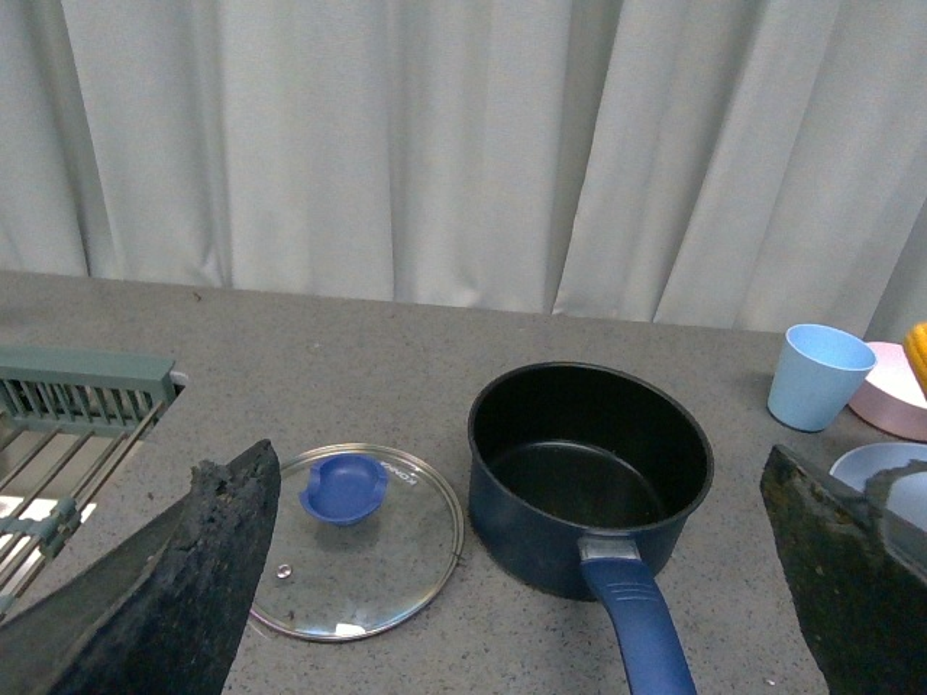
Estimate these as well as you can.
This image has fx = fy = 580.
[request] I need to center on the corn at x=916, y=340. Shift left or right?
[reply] right
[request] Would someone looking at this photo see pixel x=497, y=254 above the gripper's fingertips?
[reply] Yes.
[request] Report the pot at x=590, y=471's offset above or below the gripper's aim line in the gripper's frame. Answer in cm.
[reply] Shift 25.8 centimetres down.
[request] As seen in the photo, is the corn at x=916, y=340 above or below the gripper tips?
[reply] The corn at x=916, y=340 appears above the gripper tips in the photo.
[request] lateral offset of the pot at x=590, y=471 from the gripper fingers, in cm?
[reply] 9.7 centimetres right, more or less.
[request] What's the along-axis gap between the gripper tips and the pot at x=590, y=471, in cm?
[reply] 29.2 centimetres in the pointing direction.
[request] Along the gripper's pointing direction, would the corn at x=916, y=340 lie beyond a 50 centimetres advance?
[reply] no
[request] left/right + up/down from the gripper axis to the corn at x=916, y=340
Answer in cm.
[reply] It's 29.2 centimetres right and 11.4 centimetres down.
